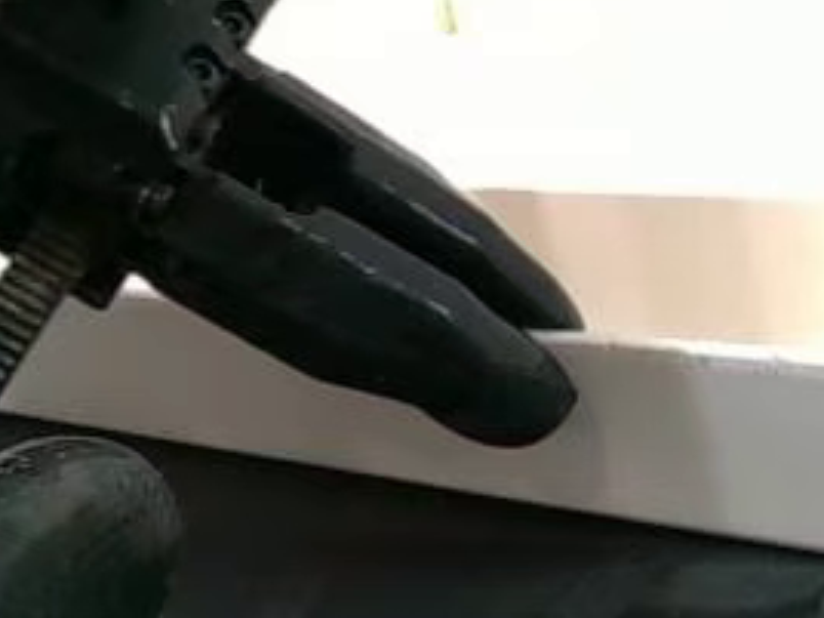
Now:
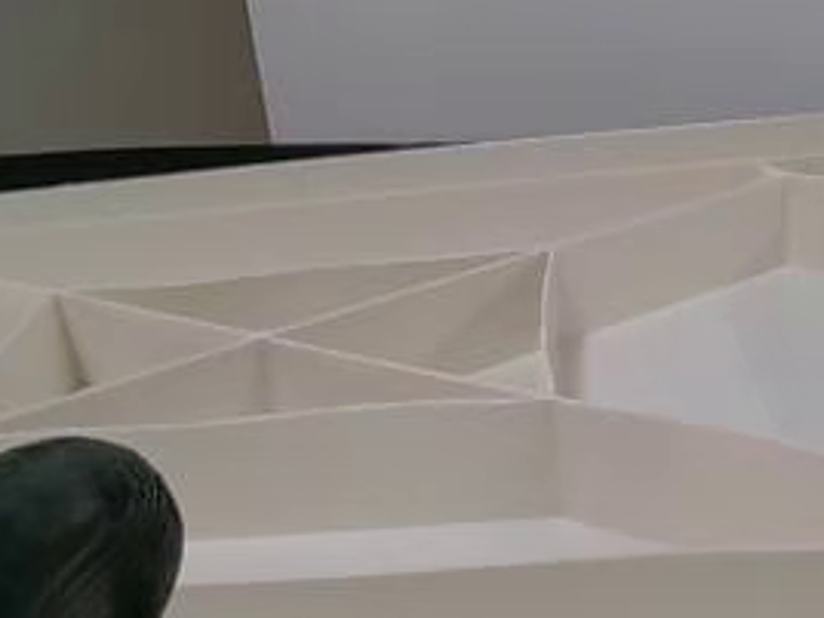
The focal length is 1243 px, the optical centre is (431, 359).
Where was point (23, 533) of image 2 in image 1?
on the gripper
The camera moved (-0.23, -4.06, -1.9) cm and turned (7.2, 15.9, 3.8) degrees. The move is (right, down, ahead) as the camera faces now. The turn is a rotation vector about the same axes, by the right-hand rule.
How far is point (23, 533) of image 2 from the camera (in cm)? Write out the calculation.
Same point in image 1: it moves with the camera, so can't triangulate
Estimated depth ≈ 7.8 cm
